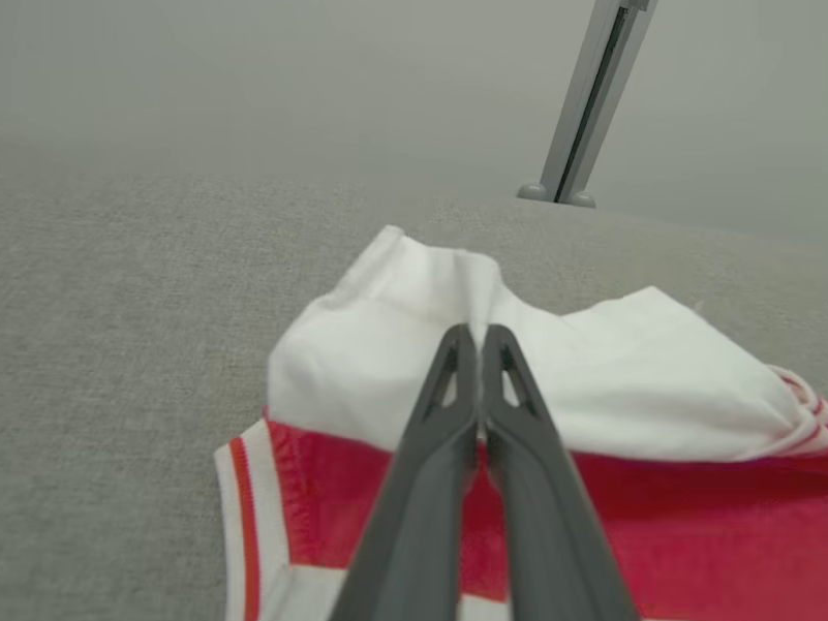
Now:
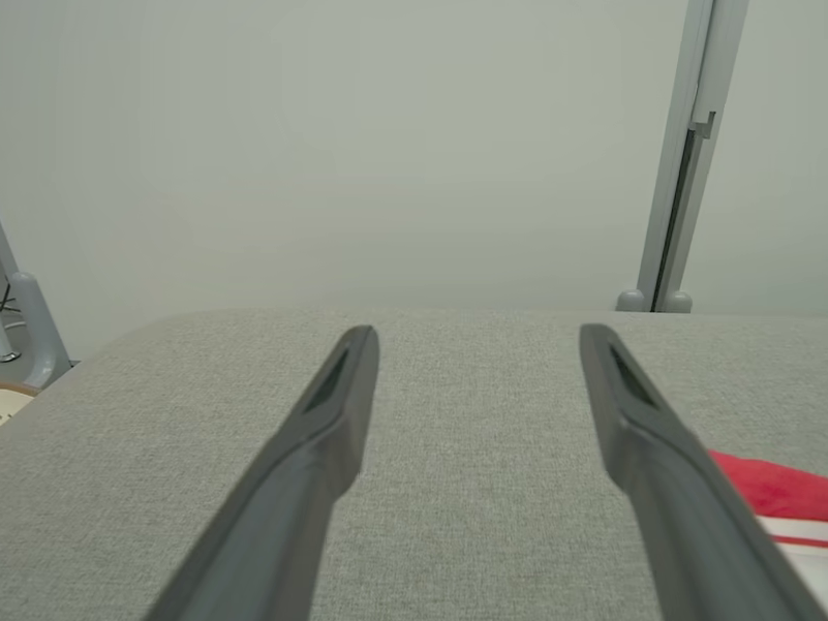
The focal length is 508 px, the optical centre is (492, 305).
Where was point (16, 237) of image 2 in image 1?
out of view
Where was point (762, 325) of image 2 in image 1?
[680, 230]
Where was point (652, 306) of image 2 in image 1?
[555, 199]
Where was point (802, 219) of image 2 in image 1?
[723, 127]
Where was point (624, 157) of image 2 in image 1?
[547, 17]
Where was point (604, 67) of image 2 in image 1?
out of view
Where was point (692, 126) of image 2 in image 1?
out of view
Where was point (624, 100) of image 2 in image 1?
out of view
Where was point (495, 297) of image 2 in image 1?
[377, 173]
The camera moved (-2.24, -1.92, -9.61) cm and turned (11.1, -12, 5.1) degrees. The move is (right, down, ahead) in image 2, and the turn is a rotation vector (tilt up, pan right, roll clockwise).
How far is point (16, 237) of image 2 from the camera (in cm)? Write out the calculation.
In image 1: out of view, so can't triangulate
Depth ≈ 74.2 cm
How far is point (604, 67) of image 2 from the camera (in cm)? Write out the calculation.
In image 1: out of view, so can't triangulate
Depth ≈ 64.4 cm
